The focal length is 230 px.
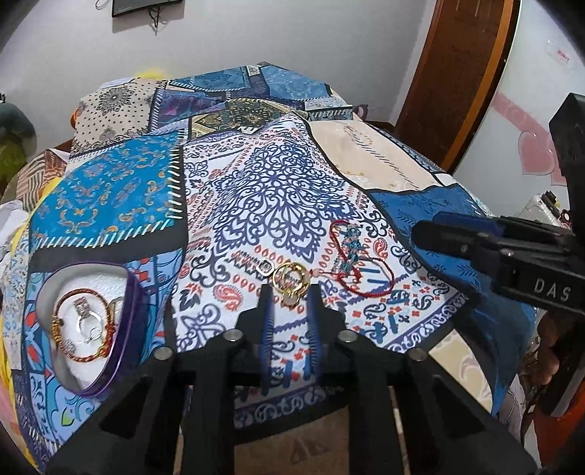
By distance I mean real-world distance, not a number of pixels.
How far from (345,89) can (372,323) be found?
74.08 inches

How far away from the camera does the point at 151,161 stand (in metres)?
0.239

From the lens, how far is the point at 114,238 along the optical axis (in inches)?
6.79

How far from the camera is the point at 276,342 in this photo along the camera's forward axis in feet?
0.351

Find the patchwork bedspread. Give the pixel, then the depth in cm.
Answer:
(254, 195), 16.5 cm

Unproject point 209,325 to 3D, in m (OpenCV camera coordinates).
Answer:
(-0.044, 0.047, 0.111)

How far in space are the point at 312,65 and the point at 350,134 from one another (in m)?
1.387

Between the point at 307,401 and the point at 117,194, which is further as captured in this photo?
the point at 117,194

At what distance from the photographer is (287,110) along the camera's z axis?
0.446 meters

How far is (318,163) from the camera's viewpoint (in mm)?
224

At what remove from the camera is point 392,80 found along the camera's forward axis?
1.541 meters

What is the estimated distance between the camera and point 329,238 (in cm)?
15.4

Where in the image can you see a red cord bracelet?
(360, 262)

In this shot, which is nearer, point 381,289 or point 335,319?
point 335,319

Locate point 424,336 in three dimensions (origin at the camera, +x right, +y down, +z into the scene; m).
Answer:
(0.070, 0.053, 0.099)

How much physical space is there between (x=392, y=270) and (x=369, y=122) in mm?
2158

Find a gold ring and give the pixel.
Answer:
[291, 279]

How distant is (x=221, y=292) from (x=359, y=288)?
8.1 centimetres

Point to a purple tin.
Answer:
(130, 311)

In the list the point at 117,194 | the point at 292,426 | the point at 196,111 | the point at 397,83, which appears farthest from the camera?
the point at 397,83

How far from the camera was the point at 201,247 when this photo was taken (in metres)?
0.141
